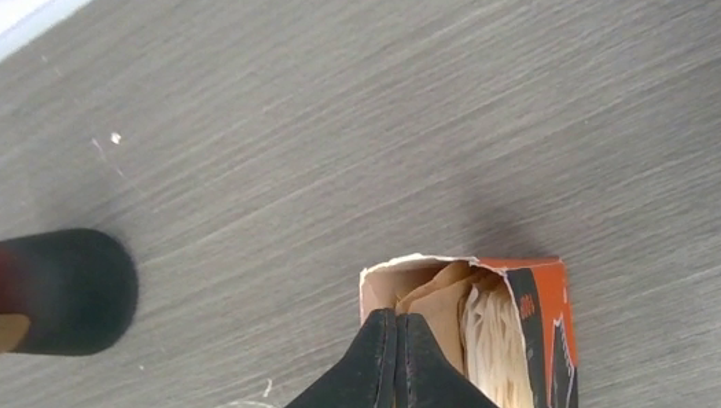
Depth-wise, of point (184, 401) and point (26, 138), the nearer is point (184, 401).
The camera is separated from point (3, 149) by 48.7 centimeters.
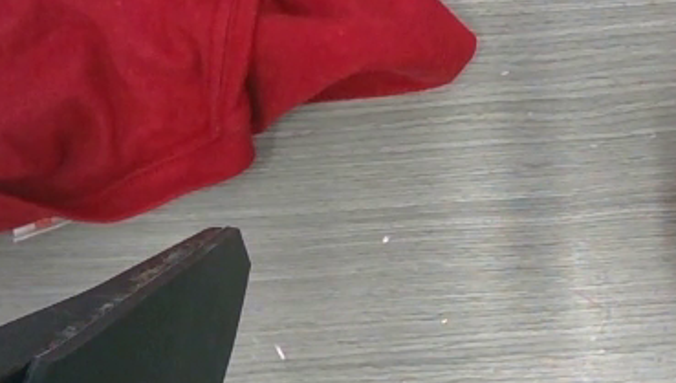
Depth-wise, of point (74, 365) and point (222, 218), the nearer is point (74, 365).
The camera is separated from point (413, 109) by 36.9 centimeters.
